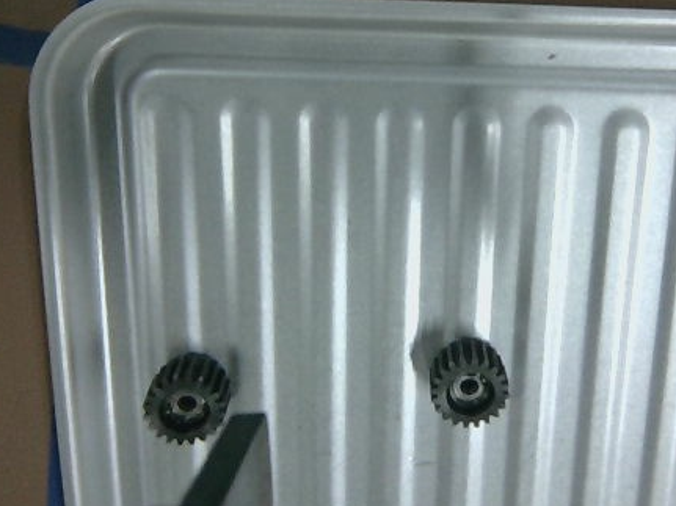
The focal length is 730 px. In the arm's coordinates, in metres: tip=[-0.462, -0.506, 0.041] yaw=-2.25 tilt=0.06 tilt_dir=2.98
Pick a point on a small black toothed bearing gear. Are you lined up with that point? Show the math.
Small black toothed bearing gear: at (469, 386)
Where the gripper would land: (473, 358)
Offset right in the image ≈ -0.001 m
Offset up in the image ≈ -0.010 m
Image right, in the arm's axes = (cos(yaw), sin(yaw)) = (cos(-2.25), sin(-2.25)) = (-0.628, -0.778)
Image up, in the arm's axes = (-sin(yaw), cos(yaw)) = (0.778, -0.628)
Move = offset right * image right + offset up * image up = -0.001 * (-0.628, -0.778) + (-0.010) * (0.778, -0.628) = (-0.007, 0.007) m
Goal = tip + move = (-0.462, -0.506) + (-0.007, 0.007) = (-0.469, -0.499) m
Distance to move = sqrt((-0.007)^2 + 0.007^2) = 0.010 m
Lined up (within 0.02 m)? 0.010 < 0.02, so yes
